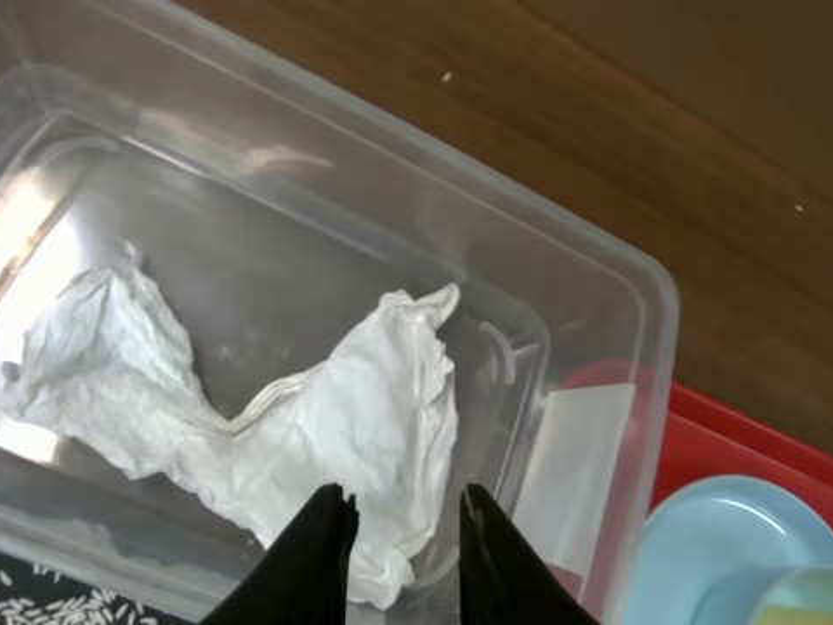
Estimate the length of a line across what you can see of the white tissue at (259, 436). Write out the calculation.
Physical size: about 18.7 cm
Opposite edges: (29, 423), (452, 448)
Size in pixels = sqrt((452 - 29)^2 + (448 - 423)^2) = 424 px
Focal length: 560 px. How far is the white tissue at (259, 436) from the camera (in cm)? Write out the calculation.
Depth = focal length * physical size / size in pixels = 560 * 18.7 / 424 = 24.7 cm
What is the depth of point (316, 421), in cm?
25.5
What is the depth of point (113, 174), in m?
0.284
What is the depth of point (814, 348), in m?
0.397
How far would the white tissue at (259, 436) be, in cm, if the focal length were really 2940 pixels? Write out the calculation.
Depth = focal length * physical size / size in pixels = 2940 * 18.7 / 424 = 129.7 cm
